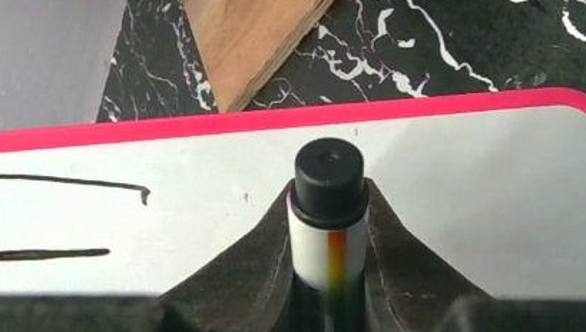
The camera is separated from the point at x=431, y=171 by 18.9 cm.
The estimated depth of the point at x=40, y=106 from the camera is 63.2 cm.
From the camera's viewpoint, the farther of the point at x=361, y=80 and the point at x=126, y=56 is the point at x=126, y=56.
Relative to the point at x=244, y=208, the point at x=115, y=102 is further back by 43.4 cm.
The point at x=380, y=213 sits 12.1 cm from the camera.
distance from the point at x=431, y=171 to the point at x=380, y=213 is roughly 7.3 cm
Going straight from the point at x=40, y=106 to the point at x=244, y=208 covers 51.4 cm.
